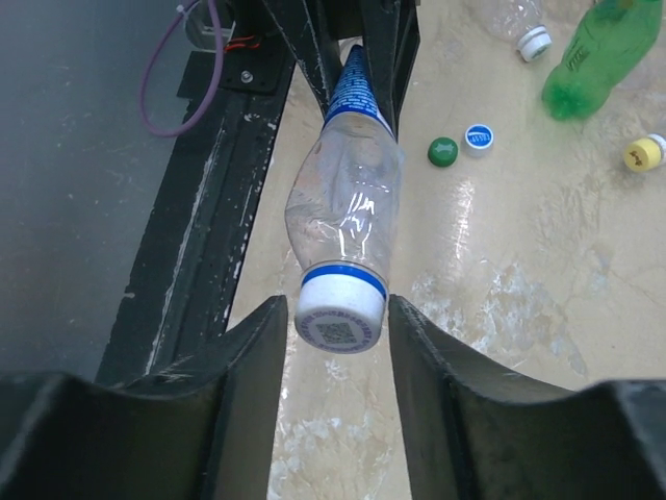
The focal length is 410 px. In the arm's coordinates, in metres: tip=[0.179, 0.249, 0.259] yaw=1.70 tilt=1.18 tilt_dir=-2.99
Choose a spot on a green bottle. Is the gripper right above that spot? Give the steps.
Green bottle: at (618, 30)
Going straight down, the gripper lands at: (337, 305)
Offset right in the image ≈ 0.216 m
Offset up in the image ≈ 0.241 m
Image right, in the arm's axes = (cos(yaw), sin(yaw)) = (cos(1.70), sin(1.70)) = (-0.129, 0.992)
Image up, in the arm's axes = (-sin(yaw), cos(yaw)) = (-0.992, -0.129)
Move = offset right × image right + offset up × image up = 0.216 × (-0.129, 0.992) + 0.241 × (-0.992, -0.129) = (-0.267, 0.183) m
New position = tip + move = (0.179, 0.249) + (-0.267, 0.183) = (-0.088, 0.432) m
Length of the move = √((-0.267)² + 0.183²) = 0.324 m
Lined up (within 0.02 m)? 0.324 ≥ 0.02, so no
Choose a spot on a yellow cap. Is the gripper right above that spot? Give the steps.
Yellow cap: at (641, 153)
Going straight down, the gripper lands at: (337, 305)
Offset right in the image ≈ 0.266 m
Offset up in the image ≈ 0.174 m
Image right, in the arm's axes = (cos(yaw), sin(yaw)) = (cos(1.70), sin(1.70)) = (-0.129, 0.992)
Image up, in the arm's axes = (-sin(yaw), cos(yaw)) = (-0.992, -0.129)
Move = offset right × image right + offset up × image up = 0.266 × (-0.129, 0.992) + 0.174 × (-0.992, -0.129) = (-0.207, 0.241) m
New position = tip + move = (0.179, 0.249) + (-0.207, 0.241) = (-0.028, 0.490) m
Length of the move = √((-0.207)² + 0.241²) = 0.318 m
Lined up (within 0.02 m)? 0.318 ≥ 0.02, so no
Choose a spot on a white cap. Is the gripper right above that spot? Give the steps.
White cap: at (537, 41)
Going straight down, the gripper lands at: (337, 305)
Offset right in the image ≈ 0.196 m
Offset up in the image ≈ 0.318 m
Image right, in the arm's axes = (cos(yaw), sin(yaw)) = (cos(1.70), sin(1.70)) = (-0.129, 0.992)
Image up, in the arm's axes = (-sin(yaw), cos(yaw)) = (-0.992, -0.129)
Move = offset right × image right + offset up × image up = 0.196 × (-0.129, 0.992) + 0.318 × (-0.992, -0.129) = (-0.341, 0.153) m
New position = tip + move = (0.179, 0.249) + (-0.341, 0.153) = (-0.162, 0.402) m
Length of the move = √((-0.341)² + 0.153²) = 0.374 m
Lined up (within 0.02 m)? 0.374 ≥ 0.02, so no
